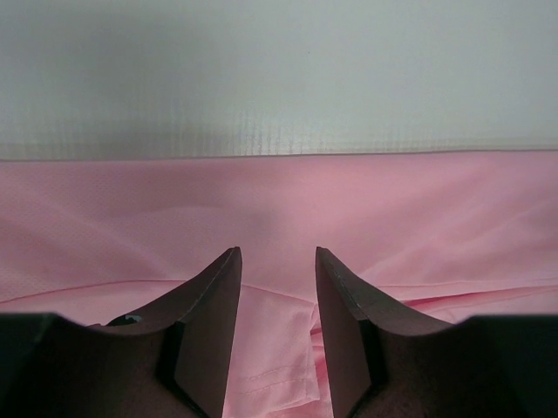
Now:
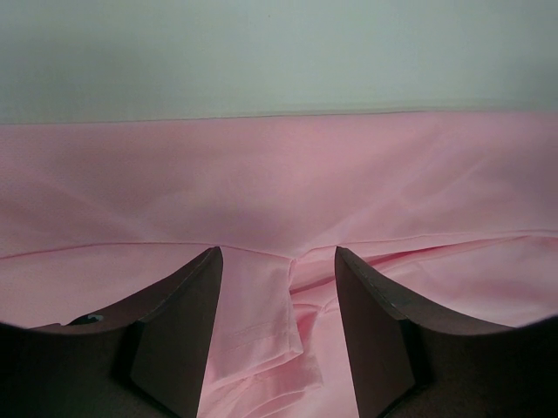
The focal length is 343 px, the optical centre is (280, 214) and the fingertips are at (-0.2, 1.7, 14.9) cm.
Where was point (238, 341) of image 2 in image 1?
[255, 385]
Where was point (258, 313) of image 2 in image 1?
[277, 358]
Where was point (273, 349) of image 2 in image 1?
[289, 395]
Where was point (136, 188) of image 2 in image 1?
[164, 226]
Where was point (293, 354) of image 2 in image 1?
[309, 400]
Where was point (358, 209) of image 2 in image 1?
[391, 252]
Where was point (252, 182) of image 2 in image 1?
[281, 222]
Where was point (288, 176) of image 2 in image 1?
[319, 217]
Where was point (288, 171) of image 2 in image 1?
[319, 212]
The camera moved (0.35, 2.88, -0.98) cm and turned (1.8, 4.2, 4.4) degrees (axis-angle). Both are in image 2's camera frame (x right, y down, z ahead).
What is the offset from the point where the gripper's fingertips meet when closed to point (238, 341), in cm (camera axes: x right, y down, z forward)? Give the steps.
In image 1: (255, 385)
Lens distortion: small
Without the rotation = (255, 385) rotated by (-1.8, -4.2, -4.4) degrees = (243, 402)
Parallax in y = 402 - 341 = 61 px
Pixels from centre = 402 - 214 = 188 px
Depth = (focal length × move down - pixels from centre × move ahead) / parallax = (343 × 2.88 - 188 × (-0.98)) / 61 = (987.84 - (-184.24)) / 61 = 1172.08 / 61 = 19.2 cm
Right of the camera = (x - centre x) × depth / focal length = (238 - 280) × 19.2 / 343 = -2.4 cm
Down from the camera = (y - centre y) × depth / focal length = (341 - 214) × 19.2 / 343 = 7.1 cm
From the fingertips = (right, down, depth) - fingertips = (-2.4, 7.1, 19.2) - (-0.2, 1.7, 14.9) = (-2.2, 5.4, 4.3) cm
Between the fingers? no
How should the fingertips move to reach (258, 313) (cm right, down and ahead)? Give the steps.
In image 1: (277, 358)
Lens distortion: small
Without the rotation = (277, 358) rotated by (-1.8, -4.2, -4.4) degrees = (263, 372)
Parallax in y = 372 - 313 = 59 px
Pixels from centre = 372 - 214 = 158 px
Depth = (focal length × move down - pixels from centre × move ahead) / parallax = (343 × 2.88 - 158 × (-0.98)) / 59 = (987.84 - (-154.84)) / 59 = 1142.68 / 59 = 19.4 cm
Right of the camera = (x - centre x) × depth / focal length = (258 - 280) × 19.4 / 343 = -1.2 cm
Down from the camera = (y - centre y) × depth / focal length = (313 - 214) × 19.4 / 343 = 5.6 cm
From the fingertips = (right, down, depth) - fingertips = (-1.2, 5.6, 19.4) - (-0.2, 1.7, 14.9) = (-1.0, 3.9, 4.5) cm
Between the fingers? no
